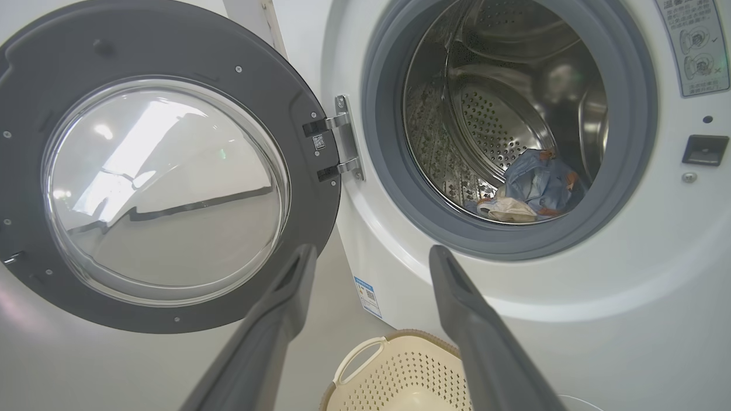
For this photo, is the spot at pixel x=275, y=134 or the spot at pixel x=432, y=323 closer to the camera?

The spot at pixel x=275, y=134

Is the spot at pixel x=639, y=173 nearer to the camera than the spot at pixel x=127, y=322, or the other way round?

The spot at pixel x=639, y=173

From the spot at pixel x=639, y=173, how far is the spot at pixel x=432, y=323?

Roughly 388mm

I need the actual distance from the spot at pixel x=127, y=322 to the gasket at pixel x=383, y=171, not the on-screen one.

Roughly 445mm

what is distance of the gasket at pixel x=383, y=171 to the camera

Roughly 462mm

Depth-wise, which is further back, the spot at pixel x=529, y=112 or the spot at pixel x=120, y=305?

The spot at pixel x=529, y=112

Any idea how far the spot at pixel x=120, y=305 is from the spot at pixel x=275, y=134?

Roughly 329mm

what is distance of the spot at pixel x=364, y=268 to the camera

Roughly 608mm

